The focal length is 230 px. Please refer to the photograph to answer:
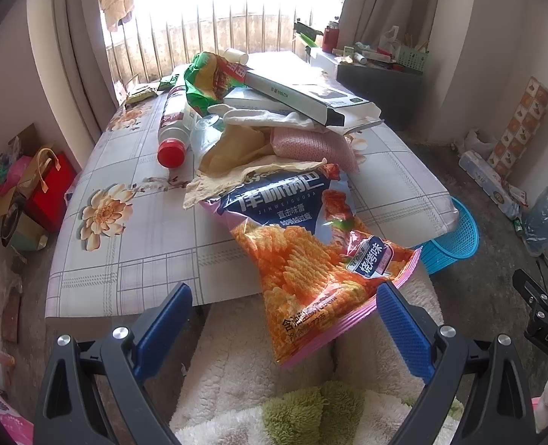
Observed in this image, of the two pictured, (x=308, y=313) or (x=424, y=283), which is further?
(x=424, y=283)

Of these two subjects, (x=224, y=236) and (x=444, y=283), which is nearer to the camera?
(x=224, y=236)

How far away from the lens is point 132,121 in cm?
43.1

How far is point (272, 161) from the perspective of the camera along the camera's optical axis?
253 mm

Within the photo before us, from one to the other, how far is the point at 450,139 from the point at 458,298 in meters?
1.194

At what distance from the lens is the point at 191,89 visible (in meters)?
0.271

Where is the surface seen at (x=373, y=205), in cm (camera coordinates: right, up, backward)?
(12.6, 2.2, -27.5)

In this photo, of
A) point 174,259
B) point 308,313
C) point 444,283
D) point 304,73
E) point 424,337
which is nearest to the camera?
point 424,337

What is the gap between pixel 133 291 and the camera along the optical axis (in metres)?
0.208

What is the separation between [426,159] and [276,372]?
53.91 inches

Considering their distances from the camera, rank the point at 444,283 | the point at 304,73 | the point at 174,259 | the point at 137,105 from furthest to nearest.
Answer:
1. the point at 444,283
2. the point at 304,73
3. the point at 137,105
4. the point at 174,259

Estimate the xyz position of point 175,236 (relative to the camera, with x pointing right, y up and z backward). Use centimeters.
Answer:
(-11.3, -1.6, -25.0)

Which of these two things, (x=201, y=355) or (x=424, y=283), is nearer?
(x=201, y=355)

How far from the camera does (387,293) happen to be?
0.314 ft

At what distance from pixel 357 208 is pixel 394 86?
1186mm

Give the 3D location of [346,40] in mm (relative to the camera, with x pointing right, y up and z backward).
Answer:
(419, 1089, -1017)

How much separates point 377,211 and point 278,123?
161mm

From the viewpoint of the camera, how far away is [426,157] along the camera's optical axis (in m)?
1.117

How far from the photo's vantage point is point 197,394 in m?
0.182

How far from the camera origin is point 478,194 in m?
0.960

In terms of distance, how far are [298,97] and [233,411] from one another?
0.356 m

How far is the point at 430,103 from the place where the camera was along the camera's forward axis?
106.8 centimetres

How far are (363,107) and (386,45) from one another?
1261mm
